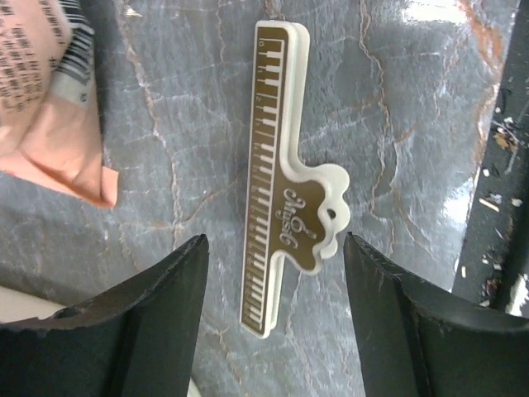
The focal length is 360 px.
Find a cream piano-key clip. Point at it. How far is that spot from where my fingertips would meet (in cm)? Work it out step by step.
Where the fingertips would meet: at (276, 244), depth ~ 14.9 cm
Cream piano-key clip: at (279, 157), depth ~ 14.7 cm
Ahead = object depth - fingertip depth = 14.7 - 14.9 = -0.2 cm
Right of the fingertips ~ 0.1 cm
Down from the fingertips ~ -3.6 cm
Straight-line distance = sqrt(ahead**2 + right**2 + down**2) = sqrt((-0.2)**2 + 0.1**2 + (-3.6)**2) = 3.6 cm
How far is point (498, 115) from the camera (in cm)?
13.2
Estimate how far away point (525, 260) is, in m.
0.142
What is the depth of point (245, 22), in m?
0.143
